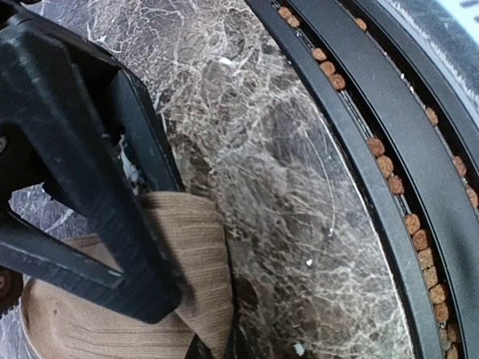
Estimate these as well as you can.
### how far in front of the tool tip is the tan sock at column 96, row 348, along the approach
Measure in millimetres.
17

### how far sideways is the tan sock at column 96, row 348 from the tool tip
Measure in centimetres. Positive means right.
-6.3

